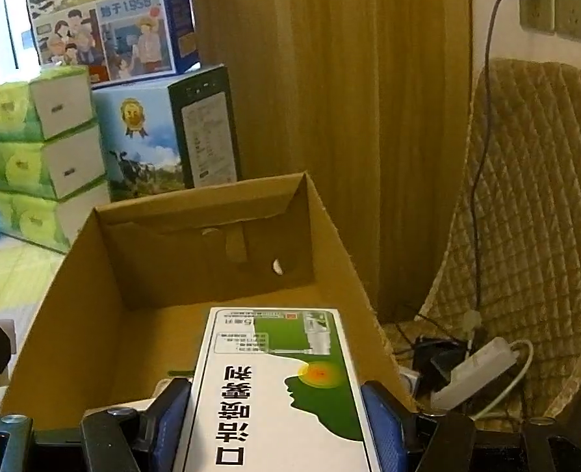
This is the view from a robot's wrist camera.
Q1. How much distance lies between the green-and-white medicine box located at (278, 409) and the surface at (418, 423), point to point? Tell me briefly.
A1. About 3.6cm.

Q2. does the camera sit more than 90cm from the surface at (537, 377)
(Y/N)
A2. N

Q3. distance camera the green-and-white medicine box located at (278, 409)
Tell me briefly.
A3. Estimated at 11.7cm.

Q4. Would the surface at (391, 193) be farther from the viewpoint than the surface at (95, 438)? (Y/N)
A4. Y

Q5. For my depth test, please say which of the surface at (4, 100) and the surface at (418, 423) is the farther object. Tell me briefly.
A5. The surface at (4, 100).

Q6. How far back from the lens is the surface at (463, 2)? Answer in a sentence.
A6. I'd estimate 79.1cm.

